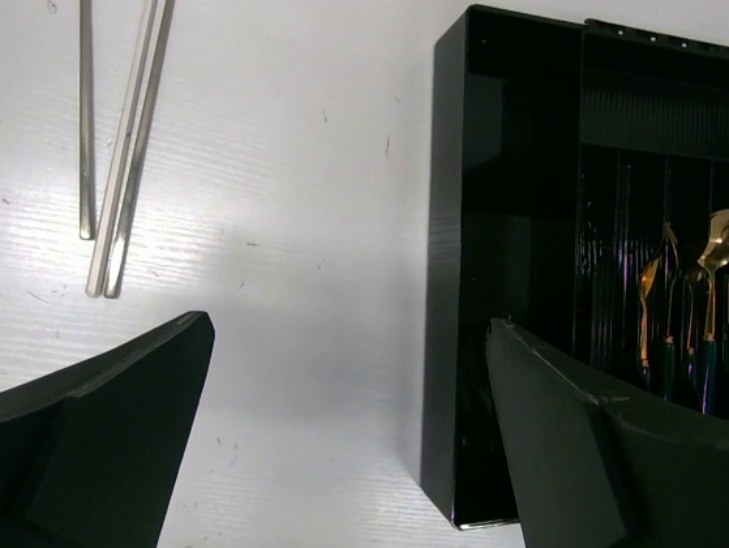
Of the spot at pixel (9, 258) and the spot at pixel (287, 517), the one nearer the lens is the spot at pixel (9, 258).
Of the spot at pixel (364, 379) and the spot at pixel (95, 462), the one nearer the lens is the spot at pixel (95, 462).
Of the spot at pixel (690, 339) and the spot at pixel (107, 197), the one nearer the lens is the spot at pixel (107, 197).
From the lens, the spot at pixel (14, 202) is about 29.0 cm away.
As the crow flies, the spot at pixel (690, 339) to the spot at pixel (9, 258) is 47.5 cm.
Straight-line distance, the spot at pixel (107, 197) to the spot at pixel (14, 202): 5.0 cm.
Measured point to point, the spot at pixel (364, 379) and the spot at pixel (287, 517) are 10.2 cm apart.
